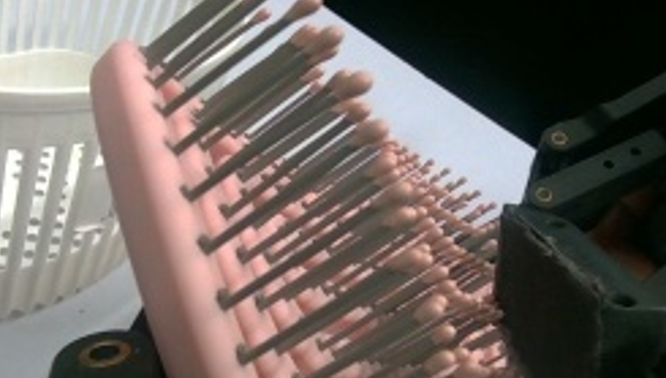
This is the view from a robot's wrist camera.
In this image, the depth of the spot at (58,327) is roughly 21cm.
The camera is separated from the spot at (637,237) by 22cm.
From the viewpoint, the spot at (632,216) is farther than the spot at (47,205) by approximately 5cm.
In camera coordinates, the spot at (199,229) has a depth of 7cm.
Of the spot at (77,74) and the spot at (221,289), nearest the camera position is the spot at (221,289).
